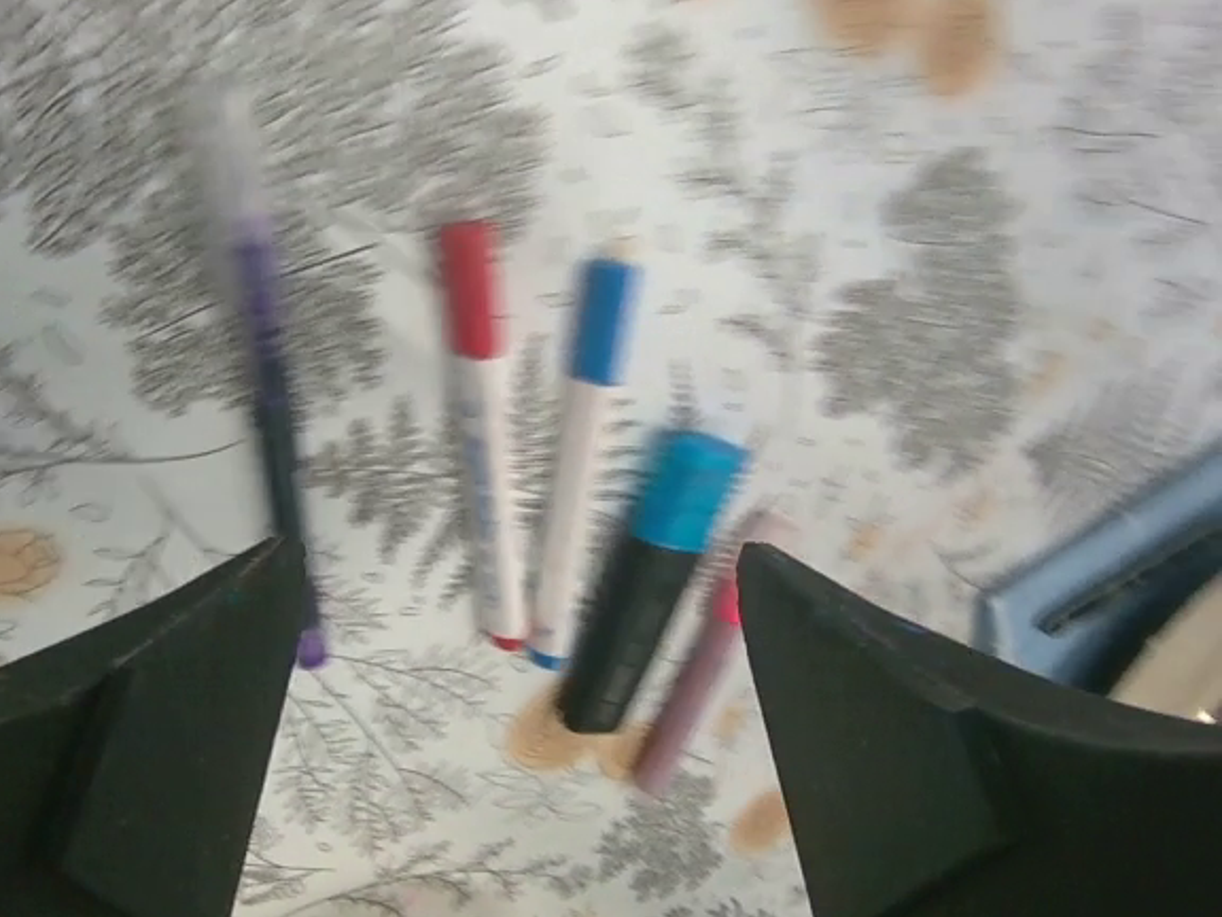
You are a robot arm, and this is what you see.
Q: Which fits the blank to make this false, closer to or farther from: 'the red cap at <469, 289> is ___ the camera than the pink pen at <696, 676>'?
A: Farther from.
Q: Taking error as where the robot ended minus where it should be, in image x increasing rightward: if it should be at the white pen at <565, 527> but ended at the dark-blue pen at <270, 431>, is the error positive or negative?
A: Negative.
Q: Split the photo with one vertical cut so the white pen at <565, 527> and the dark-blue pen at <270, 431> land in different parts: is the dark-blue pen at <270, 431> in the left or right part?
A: Left.
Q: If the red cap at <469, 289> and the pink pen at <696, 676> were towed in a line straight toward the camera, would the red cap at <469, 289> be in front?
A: Yes.
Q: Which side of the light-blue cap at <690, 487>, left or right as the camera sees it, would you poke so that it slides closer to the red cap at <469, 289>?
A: Right.
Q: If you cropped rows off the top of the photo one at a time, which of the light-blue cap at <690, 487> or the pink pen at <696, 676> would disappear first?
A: The light-blue cap.
